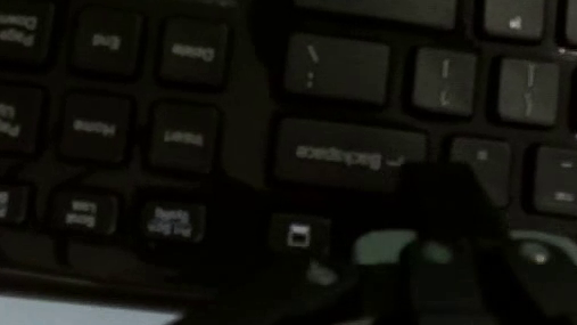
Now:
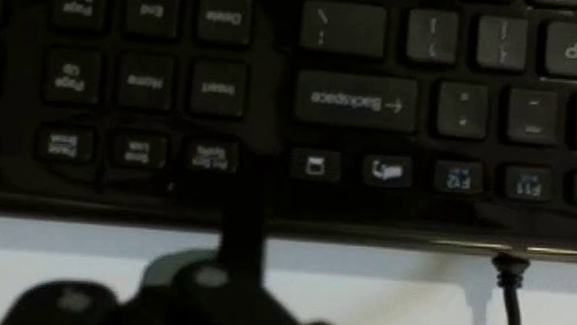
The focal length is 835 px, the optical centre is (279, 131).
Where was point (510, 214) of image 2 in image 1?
hidden
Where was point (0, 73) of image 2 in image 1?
out of view
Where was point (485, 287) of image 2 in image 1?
out of view
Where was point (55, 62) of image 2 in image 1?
out of view
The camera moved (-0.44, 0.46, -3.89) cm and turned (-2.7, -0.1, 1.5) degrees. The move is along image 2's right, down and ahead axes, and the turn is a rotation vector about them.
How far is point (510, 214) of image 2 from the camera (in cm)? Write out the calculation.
Match in image 1: hidden, so can't triangulate
Depth by eye ≈ 22.1 cm
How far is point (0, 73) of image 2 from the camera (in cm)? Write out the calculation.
Match in image 1: out of view, so can't triangulate
Depth by eye ≈ 21.7 cm
